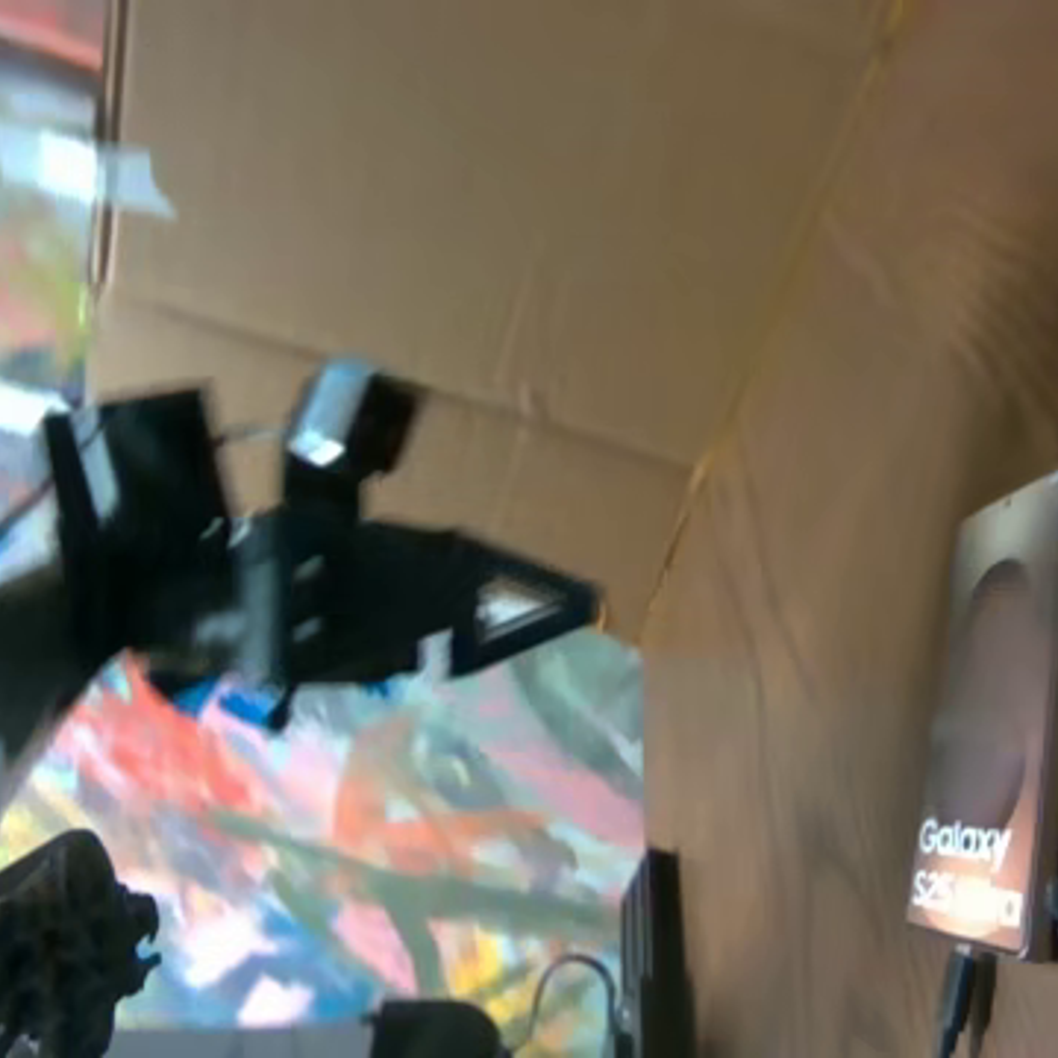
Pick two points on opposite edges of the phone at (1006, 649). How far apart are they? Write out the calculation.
Real size ≈ 15.7 cm
Edge pixels: (979, 946), (1022, 490)
Size in the image = √((1022 - 979)² + (946 - 490)²) = 458 px
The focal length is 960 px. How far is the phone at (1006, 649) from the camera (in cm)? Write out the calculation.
Depth = focal length · real size / size in the image = 960 · 15.7 / 458 = 32.9 cm
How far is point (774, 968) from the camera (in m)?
0.459
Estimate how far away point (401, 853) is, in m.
1.189
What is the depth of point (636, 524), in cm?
94.0
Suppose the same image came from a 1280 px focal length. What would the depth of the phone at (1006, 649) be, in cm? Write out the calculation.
Depth = focal length · real size / size in the image = 1280 · 15.7 / 458 = 43.9 cm
